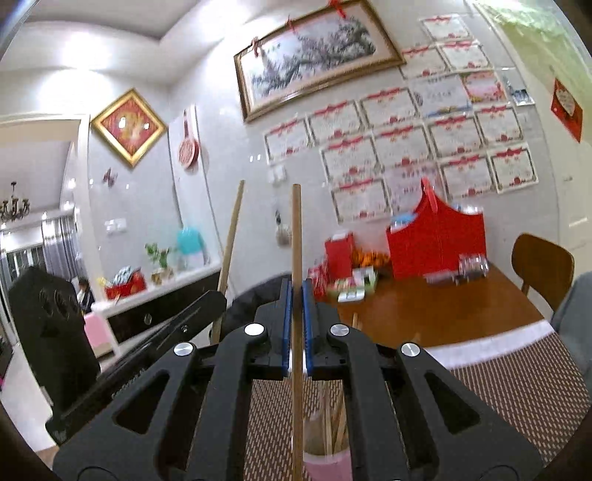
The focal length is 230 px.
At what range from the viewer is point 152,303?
977 mm

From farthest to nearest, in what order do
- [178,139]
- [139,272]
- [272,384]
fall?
[178,139]
[139,272]
[272,384]

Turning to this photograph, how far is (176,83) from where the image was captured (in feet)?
4.982

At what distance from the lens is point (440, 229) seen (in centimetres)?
72.0

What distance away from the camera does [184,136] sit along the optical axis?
145.5cm

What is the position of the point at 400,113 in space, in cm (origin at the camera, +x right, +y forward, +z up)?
(47.7, 88.7, 53.2)

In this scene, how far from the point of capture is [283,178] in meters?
1.208

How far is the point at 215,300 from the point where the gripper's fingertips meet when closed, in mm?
61

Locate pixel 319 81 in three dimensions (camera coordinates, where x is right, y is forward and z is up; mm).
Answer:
(116, 1012, 761)

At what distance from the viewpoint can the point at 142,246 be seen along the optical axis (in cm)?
125.5

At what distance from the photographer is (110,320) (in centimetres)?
74.4

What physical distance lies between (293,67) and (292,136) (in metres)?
0.424

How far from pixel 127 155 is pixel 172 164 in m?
0.408

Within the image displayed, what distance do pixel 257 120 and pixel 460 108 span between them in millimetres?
1097

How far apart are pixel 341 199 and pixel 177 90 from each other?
1691mm

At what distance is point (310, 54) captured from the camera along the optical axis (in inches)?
39.11

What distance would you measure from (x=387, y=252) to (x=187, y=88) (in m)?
1.874

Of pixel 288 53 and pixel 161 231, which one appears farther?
pixel 161 231

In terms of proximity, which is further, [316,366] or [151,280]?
[151,280]

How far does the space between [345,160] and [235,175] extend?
0.680 metres

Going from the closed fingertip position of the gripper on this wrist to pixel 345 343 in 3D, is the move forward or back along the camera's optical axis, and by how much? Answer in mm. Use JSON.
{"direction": "back", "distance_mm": 56}

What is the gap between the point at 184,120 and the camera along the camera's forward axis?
1.445m

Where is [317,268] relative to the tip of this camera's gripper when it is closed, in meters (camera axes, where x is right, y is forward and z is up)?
(0.084, 0.805, -0.129)

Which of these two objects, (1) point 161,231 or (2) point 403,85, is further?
(1) point 161,231

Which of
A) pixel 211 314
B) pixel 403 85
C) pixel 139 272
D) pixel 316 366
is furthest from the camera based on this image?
pixel 139 272

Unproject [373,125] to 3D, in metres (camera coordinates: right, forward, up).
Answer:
(0.357, 0.956, 0.482)

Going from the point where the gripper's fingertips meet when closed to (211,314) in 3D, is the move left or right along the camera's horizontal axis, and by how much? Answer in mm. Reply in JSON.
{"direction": "left", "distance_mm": 58}
